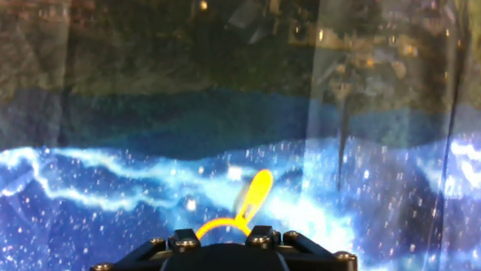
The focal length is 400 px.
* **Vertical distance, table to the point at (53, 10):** 0 cm
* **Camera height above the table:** 35 cm
